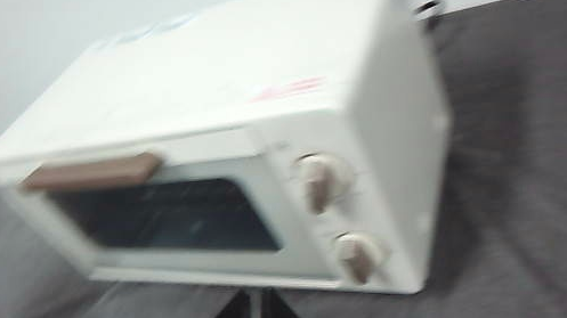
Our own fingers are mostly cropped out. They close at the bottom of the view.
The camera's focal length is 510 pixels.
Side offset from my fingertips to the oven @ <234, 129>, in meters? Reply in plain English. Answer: The side offset from the fingertips to the oven @ <234, 129> works out to 0.012 meters to the left.
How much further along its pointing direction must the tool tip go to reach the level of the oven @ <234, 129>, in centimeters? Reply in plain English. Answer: Along the tool axis, the oven @ <234, 129> sits beyond the tool tip by 20.9 centimeters.
